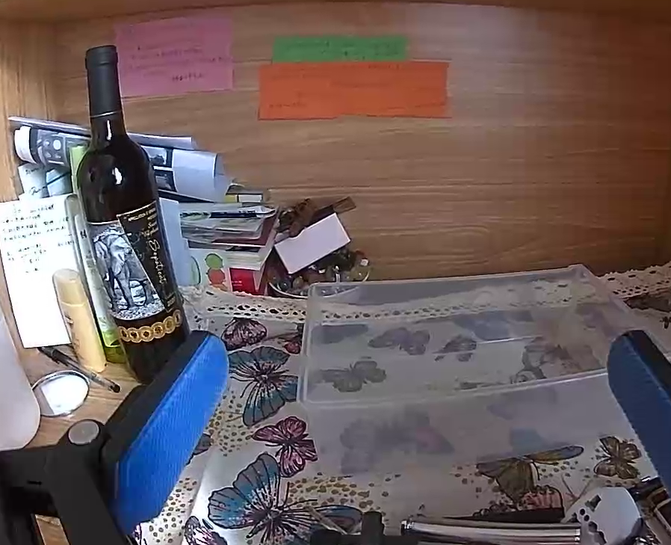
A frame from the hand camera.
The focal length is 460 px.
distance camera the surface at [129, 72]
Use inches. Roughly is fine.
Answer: 18
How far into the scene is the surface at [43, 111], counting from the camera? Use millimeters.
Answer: 428
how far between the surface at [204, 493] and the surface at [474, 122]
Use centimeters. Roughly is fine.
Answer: 44
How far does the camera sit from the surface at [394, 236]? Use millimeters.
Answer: 533
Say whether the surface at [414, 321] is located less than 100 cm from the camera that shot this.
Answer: Yes.
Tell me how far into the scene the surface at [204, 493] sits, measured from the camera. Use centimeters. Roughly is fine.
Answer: 27
